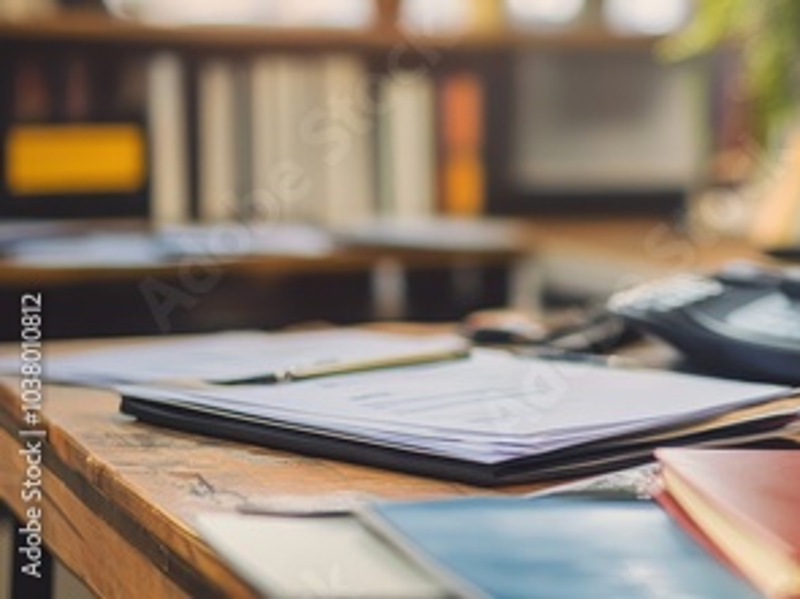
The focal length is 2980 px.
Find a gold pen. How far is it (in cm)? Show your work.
Location: (348, 367)
Opposite edges: (193, 383), (470, 350)
Size in the image = √((470 - 193)² + (383 - 350)²) = 279 px
Physical size ≈ 12.8 cm
Depth = focal length × physical size / size in the image = 2980 × 12.8 / 279 = 136.7 cm
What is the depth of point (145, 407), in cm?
129.6
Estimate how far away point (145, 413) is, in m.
1.296
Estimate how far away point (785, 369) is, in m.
1.342
